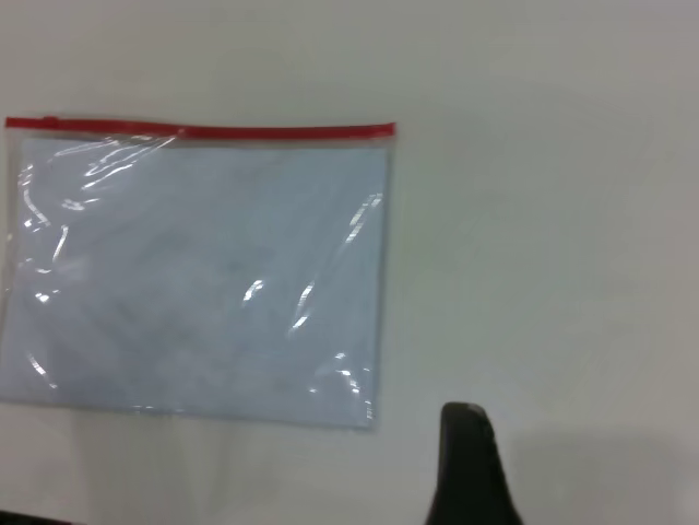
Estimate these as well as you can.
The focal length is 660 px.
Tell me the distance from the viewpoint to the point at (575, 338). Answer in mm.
470
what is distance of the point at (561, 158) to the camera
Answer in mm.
508
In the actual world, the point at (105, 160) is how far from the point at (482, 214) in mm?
326
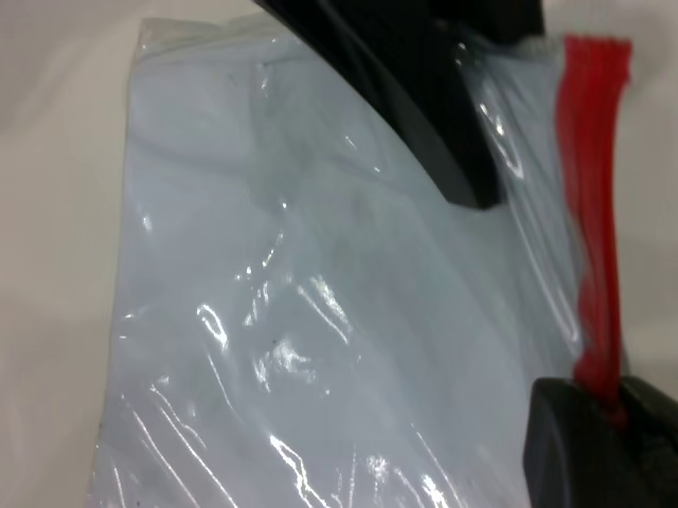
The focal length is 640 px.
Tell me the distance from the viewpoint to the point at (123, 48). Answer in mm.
310
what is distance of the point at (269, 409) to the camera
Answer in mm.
252
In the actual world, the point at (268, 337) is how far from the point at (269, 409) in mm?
28
